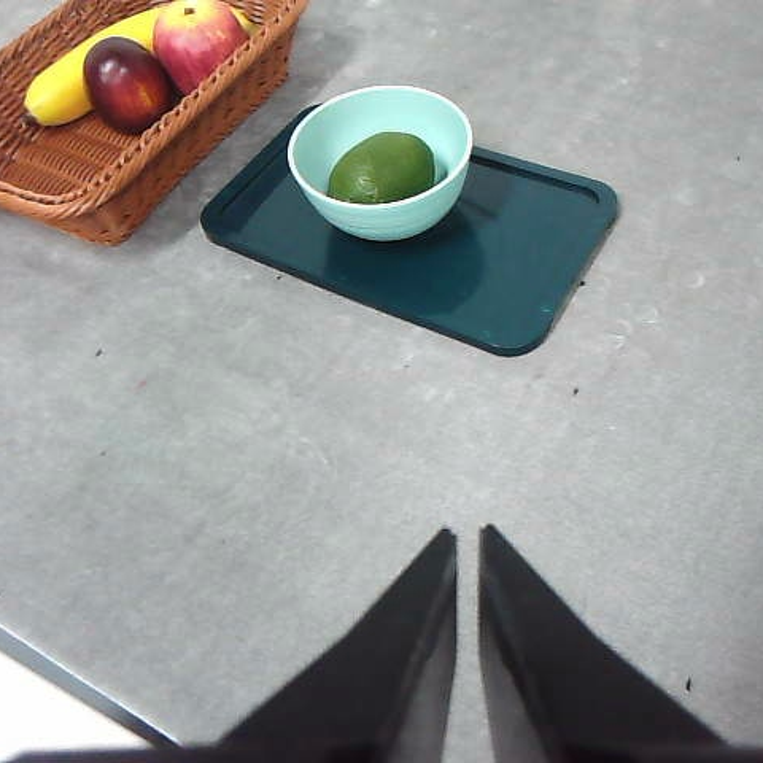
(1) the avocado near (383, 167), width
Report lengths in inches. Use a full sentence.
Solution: The real width of the avocado near (383, 167) is roughly 2.6 in.
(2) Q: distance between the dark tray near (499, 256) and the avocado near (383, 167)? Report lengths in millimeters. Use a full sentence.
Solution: The vector from the dark tray near (499, 256) to the avocado near (383, 167) has a length of 95 mm.
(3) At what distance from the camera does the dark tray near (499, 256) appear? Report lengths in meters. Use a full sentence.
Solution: The dark tray near (499, 256) appears at a camera distance of 0.482 m.
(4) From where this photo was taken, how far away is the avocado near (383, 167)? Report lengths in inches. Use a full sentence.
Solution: The distance between the lens and the avocado near (383, 167) is 17.9 in.
